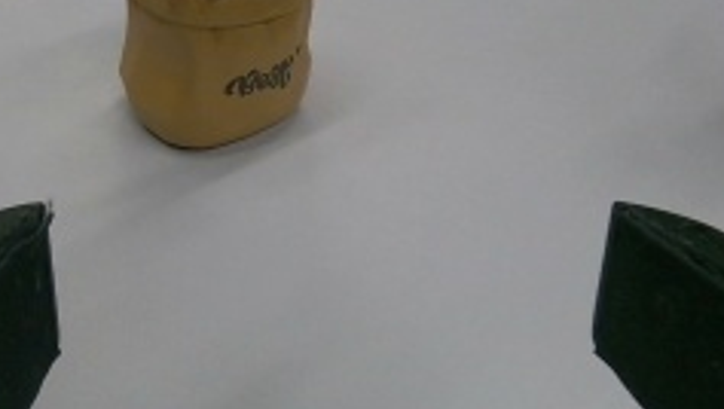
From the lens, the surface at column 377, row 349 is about 0.226 m away.
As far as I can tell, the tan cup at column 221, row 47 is 0.250 m from the camera.
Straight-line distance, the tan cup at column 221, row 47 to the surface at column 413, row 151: 0.101 m.
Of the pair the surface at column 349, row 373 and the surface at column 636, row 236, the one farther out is the surface at column 349, row 373.
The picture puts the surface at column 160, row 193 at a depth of 0.261 m.
